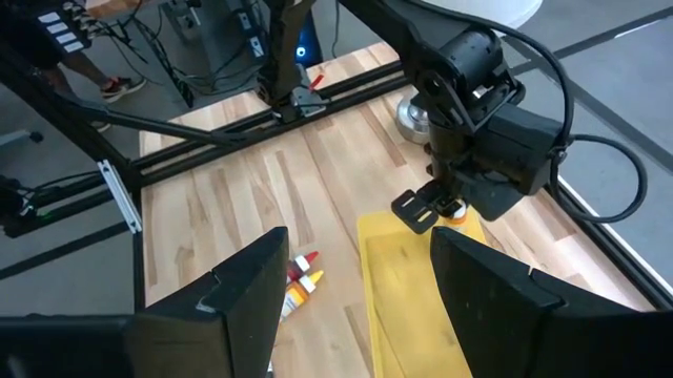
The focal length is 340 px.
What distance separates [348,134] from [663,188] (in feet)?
5.081

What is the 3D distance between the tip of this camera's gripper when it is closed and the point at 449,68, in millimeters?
242

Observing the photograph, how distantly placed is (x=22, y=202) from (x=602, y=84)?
7.984ft

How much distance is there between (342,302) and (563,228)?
1.250ft

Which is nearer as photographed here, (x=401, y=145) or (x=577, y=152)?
(x=401, y=145)

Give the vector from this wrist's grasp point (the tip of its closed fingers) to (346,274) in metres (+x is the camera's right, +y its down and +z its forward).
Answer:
(0.010, 0.128, 0.458)

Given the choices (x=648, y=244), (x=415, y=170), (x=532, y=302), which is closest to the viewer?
(x=532, y=302)

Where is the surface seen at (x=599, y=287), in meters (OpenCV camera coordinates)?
(0.392, 0.149, 0.497)

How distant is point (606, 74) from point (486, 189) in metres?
2.066

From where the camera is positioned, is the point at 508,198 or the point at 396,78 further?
the point at 396,78

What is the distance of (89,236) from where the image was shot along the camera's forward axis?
173.3cm

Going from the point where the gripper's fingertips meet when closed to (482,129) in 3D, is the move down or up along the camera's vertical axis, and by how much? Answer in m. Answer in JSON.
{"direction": "up", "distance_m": 0.073}

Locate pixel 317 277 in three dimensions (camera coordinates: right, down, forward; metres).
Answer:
(-0.028, 0.148, 0.551)

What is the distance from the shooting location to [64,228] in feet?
5.880

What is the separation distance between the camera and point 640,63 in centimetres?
184.8

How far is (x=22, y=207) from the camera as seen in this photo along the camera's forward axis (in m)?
0.695

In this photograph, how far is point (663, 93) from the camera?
1710mm

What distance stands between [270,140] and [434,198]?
1.471 ft

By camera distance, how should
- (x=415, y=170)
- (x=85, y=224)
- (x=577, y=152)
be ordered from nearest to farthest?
(x=415, y=170) → (x=577, y=152) → (x=85, y=224)

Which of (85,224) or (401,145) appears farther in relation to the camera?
(85,224)

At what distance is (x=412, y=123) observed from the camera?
2.248 feet

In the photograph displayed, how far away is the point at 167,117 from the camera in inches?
77.18

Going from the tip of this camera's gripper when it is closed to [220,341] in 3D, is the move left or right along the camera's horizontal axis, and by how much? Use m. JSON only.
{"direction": "left", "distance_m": 0.029}

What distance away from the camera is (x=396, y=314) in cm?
52.0

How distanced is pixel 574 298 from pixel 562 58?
7.917 feet

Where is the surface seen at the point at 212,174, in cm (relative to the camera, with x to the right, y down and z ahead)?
(-26.1, -2.5, 73.4)

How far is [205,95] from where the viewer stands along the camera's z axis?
1.942 metres
